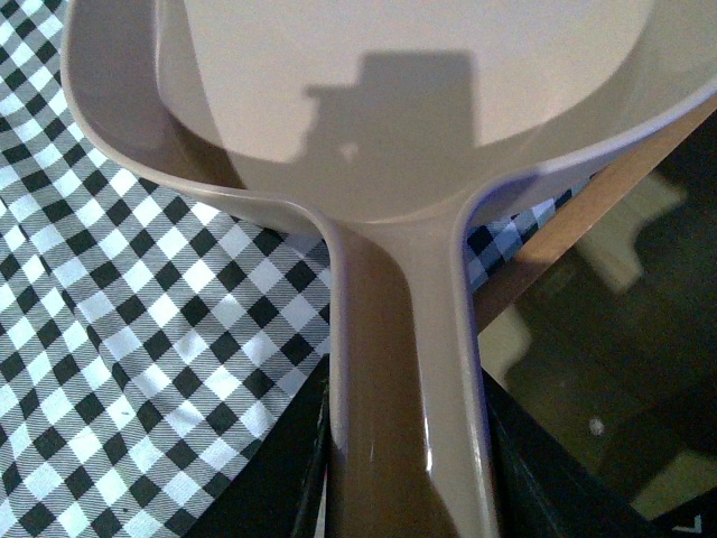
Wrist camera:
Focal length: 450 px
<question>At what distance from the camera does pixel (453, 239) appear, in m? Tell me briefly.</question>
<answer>Somewhere near 0.088 metres.</answer>
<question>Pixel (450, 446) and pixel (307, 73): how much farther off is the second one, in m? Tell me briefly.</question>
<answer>Roughly 0.105 metres farther from the camera.</answer>
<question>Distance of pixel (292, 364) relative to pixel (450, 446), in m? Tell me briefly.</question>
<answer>That's roughly 0.108 metres.</answer>
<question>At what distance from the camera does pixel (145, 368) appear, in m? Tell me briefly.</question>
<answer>It's roughly 0.184 metres from the lens.</answer>
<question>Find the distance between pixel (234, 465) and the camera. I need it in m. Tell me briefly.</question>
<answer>It's roughly 0.181 metres from the lens.</answer>
